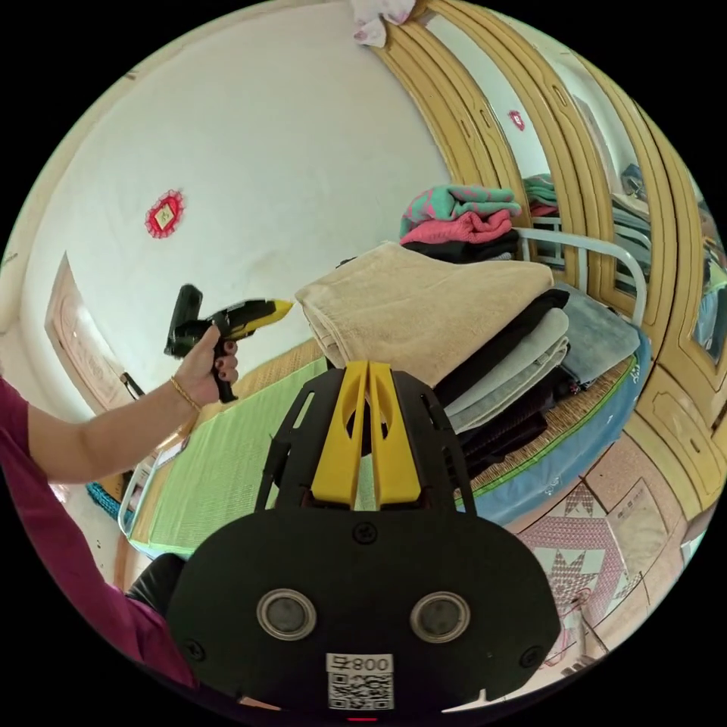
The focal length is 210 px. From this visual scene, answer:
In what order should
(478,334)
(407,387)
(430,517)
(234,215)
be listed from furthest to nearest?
1. (234,215)
2. (478,334)
3. (407,387)
4. (430,517)

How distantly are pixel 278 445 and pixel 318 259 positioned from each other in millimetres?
837

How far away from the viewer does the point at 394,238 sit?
0.732 metres

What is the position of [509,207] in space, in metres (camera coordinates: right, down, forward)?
(0.326, -0.372, 0.338)

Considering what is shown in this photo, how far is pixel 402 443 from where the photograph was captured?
0.246ft

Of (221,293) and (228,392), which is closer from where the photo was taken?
(228,392)

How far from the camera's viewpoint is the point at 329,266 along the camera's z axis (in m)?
0.774

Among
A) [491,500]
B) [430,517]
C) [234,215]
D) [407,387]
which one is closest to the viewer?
[430,517]

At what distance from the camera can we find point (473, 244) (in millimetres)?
392

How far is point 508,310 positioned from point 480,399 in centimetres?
8.1

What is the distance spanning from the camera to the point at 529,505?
0.222 meters

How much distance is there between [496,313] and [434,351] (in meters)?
0.068

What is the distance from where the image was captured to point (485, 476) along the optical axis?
0.222 meters

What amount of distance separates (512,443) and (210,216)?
1125 mm

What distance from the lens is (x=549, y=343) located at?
0.478ft

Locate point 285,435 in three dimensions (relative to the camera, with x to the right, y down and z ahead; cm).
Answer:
(-3.1, 2.5, 7.5)

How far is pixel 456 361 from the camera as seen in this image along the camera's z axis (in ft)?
0.482

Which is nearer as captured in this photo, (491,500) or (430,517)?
(430,517)

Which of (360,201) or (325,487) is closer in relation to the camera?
(325,487)

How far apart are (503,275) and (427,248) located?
0.363 metres

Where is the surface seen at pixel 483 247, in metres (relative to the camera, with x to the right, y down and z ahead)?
(0.265, -0.280, 0.396)

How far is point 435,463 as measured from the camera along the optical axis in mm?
67

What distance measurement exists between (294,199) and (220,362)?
724 millimetres
